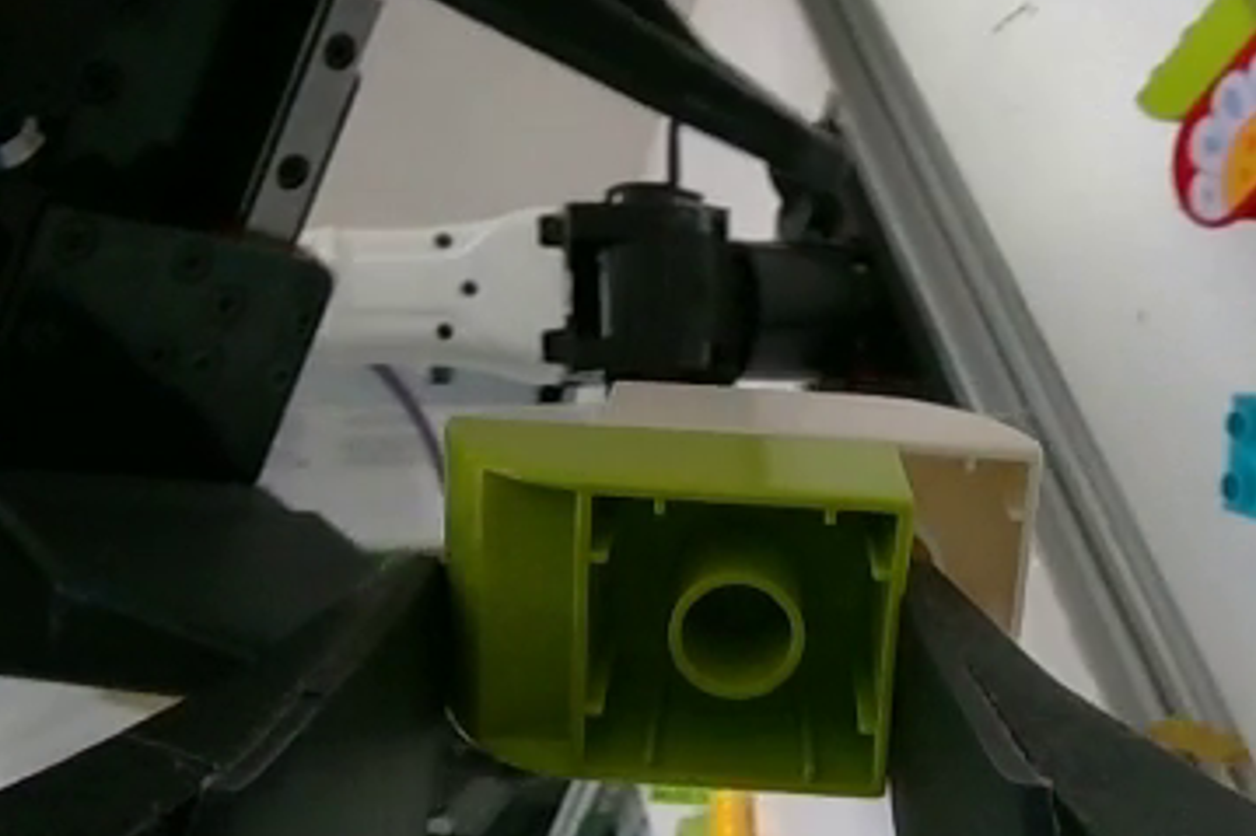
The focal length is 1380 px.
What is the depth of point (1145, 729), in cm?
44.6
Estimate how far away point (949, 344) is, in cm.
55.0
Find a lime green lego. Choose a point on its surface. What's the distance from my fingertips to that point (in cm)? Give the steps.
Where the fingertips would meet: pixel (665, 579), depth ≈ 14.9 cm
Lime green lego: pixel (676, 596), depth ≈ 13.0 cm
Ahead = object depth − fingertip depth = 13.0 − 14.9 = -1.9 cm
Right of the fingertips ≈ 0.2 cm
Down from the fingertips ≈ -0.1 cm
Total distance = √(ahead² + right² + down²) = √((-1.9)² + 0.2² + (-0.1)²) = 1.9 cm
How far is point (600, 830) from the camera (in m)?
1.04
